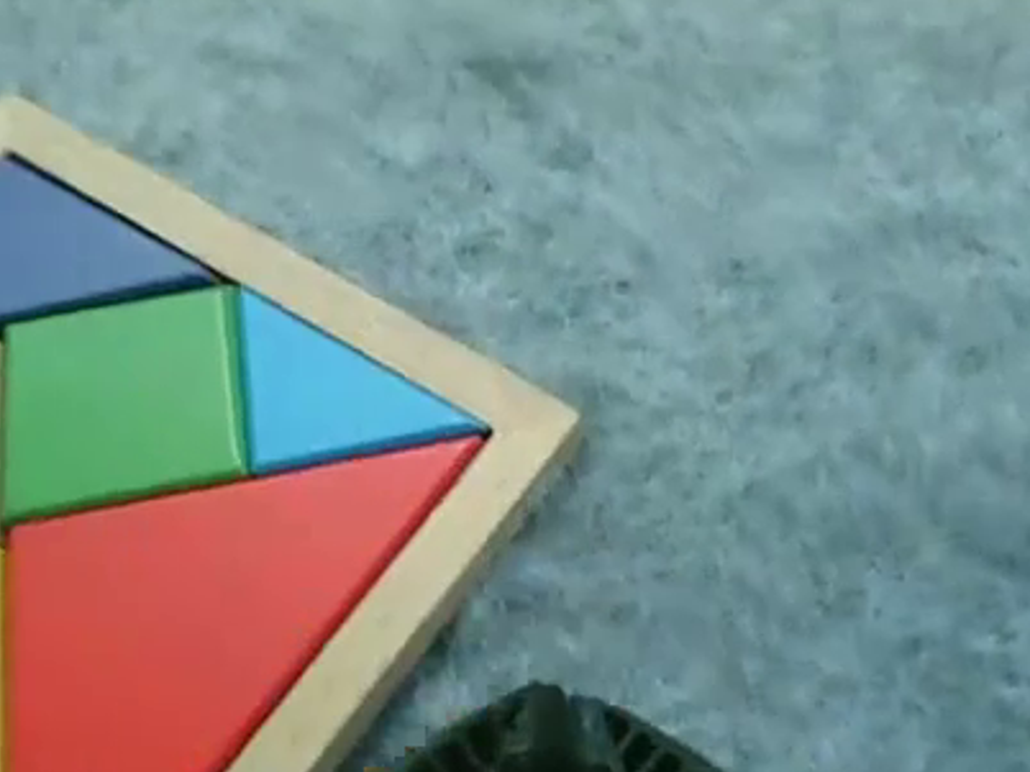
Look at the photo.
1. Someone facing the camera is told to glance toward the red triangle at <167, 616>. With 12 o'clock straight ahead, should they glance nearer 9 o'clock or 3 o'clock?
3 o'clock
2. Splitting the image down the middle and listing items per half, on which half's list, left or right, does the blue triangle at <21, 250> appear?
left
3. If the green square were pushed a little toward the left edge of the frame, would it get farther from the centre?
yes
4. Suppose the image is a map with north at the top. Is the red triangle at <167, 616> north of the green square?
no
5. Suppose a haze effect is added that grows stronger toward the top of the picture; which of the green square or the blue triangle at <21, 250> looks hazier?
the blue triangle
